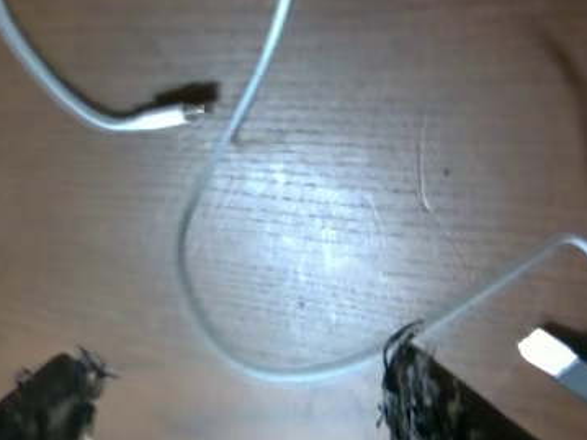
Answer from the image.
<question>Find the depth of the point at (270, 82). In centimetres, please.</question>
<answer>16.2 cm.</answer>
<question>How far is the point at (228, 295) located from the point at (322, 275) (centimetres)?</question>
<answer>4.1 cm.</answer>
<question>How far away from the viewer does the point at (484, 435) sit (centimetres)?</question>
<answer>7.1 cm.</answer>
